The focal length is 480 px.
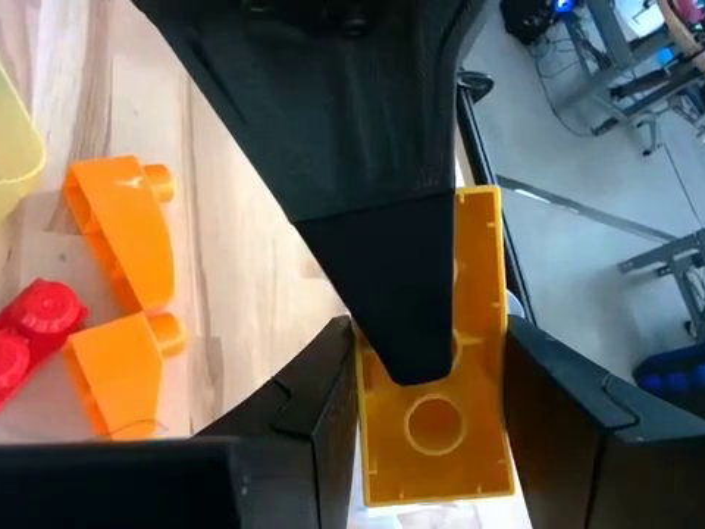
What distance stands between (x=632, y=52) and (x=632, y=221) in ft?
3.865

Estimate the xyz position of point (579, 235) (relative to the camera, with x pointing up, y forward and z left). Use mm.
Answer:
(178, 2865, -1403)

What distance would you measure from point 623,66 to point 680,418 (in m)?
3.668

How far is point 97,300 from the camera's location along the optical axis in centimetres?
29.5

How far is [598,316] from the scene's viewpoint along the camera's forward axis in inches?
103.03

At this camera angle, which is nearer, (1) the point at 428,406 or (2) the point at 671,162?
(1) the point at 428,406

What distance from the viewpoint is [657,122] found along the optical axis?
4.139 m

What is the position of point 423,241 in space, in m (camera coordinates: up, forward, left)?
(0.004, 0.081, -0.012)

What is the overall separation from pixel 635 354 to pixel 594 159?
5.021 ft

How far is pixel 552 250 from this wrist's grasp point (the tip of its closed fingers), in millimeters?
2723

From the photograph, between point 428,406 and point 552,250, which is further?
point 552,250

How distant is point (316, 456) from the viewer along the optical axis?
6.4 cm

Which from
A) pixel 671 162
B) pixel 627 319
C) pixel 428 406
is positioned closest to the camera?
pixel 428 406

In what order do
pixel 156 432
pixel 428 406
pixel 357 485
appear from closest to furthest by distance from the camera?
pixel 428 406
pixel 156 432
pixel 357 485

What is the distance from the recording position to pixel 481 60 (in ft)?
9.777

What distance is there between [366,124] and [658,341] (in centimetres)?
350.2

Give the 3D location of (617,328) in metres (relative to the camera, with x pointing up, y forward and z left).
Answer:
(-0.374, 2.697, -1.554)

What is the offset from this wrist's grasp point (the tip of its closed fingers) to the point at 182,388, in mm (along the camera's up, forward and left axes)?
(-58, 195, 122)

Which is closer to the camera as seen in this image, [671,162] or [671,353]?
[671,353]

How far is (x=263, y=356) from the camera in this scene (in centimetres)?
34.2

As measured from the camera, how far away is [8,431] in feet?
0.817

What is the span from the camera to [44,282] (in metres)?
0.251

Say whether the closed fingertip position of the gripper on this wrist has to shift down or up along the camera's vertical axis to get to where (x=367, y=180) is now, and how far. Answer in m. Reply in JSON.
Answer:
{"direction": "up", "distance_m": 0.032}

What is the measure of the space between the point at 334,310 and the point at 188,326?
11.6 centimetres

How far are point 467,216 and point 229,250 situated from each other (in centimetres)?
28.6

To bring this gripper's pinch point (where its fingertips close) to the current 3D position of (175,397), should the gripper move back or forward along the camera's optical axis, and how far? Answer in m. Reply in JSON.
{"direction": "forward", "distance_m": 0.191}

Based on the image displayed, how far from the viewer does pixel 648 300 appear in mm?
3084
